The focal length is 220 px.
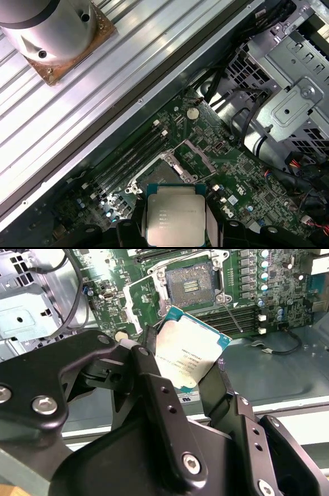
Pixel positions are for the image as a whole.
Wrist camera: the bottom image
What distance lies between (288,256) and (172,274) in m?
0.143

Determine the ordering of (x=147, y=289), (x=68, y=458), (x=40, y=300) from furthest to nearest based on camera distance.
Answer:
(x=147, y=289)
(x=40, y=300)
(x=68, y=458)

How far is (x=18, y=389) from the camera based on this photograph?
0.062 meters

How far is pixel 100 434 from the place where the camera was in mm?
239

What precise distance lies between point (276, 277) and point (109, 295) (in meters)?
0.220

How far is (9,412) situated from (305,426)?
25.0cm

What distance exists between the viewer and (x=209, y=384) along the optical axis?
0.145m

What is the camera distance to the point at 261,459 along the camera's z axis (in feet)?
0.264

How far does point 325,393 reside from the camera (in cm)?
21.4

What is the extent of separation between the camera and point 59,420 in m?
0.062

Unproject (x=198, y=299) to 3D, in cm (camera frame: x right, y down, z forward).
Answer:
(4.6, -9.9, 29.8)

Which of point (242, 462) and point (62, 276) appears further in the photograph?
point (62, 276)

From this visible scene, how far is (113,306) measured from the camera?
0.310 m

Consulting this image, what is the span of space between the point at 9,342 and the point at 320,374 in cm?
35.1

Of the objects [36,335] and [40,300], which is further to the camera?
[36,335]

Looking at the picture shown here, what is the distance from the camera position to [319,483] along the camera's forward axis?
84mm

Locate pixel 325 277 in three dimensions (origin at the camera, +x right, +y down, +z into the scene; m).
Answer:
(0.194, -0.115, 0.264)
